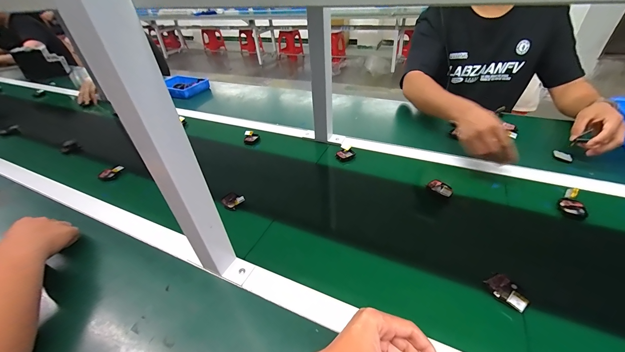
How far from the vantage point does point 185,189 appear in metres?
0.328

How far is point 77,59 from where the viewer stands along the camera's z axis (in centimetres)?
144.8

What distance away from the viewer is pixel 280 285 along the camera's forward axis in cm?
40.8

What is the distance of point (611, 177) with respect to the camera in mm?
546

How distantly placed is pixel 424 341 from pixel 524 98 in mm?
1306

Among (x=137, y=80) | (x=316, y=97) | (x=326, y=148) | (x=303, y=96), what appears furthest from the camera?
(x=303, y=96)

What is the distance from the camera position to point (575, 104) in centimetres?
71.9

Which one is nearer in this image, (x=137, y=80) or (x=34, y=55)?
(x=137, y=80)

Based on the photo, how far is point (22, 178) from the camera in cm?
69.7

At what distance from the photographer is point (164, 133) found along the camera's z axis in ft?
0.917

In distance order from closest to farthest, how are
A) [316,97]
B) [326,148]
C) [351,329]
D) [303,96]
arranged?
1. [351,329]
2. [316,97]
3. [326,148]
4. [303,96]

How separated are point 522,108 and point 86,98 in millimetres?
1856

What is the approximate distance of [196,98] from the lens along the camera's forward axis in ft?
3.474

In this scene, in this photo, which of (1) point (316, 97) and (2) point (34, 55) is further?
(2) point (34, 55)

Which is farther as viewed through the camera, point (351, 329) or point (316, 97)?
point (316, 97)

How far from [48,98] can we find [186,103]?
72.3cm

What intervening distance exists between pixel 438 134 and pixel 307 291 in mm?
700

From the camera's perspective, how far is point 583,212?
18.58 inches

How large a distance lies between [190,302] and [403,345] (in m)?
0.301

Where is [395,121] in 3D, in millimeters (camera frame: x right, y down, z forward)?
(281, -184, 889)

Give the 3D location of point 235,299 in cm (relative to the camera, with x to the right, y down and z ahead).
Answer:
(-11.5, 18.4, 39.4)

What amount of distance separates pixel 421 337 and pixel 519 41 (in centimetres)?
87.4

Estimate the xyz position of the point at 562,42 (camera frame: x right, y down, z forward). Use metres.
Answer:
(0.735, -0.393, 0.774)
